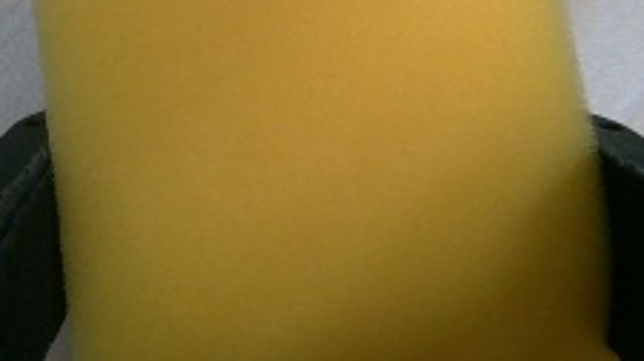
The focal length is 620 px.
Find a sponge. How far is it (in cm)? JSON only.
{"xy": [310, 144], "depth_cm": 7.7}
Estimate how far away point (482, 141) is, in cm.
7.8
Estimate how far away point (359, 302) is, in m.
0.076
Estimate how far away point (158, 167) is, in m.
0.077
